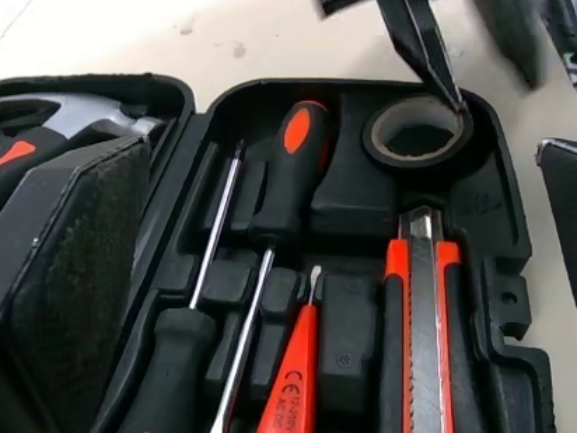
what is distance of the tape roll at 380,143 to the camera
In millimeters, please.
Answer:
Estimated at 251 millimeters.
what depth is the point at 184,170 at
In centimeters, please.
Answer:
Roughly 25.2 centimeters.
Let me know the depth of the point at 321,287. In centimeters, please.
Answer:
21.4 centimeters.
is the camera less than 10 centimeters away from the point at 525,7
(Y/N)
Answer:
N
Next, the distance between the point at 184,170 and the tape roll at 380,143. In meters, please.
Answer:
Roughly 0.090 meters in a straight line.
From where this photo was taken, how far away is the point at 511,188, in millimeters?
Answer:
Roughly 219 millimeters from the viewpoint.
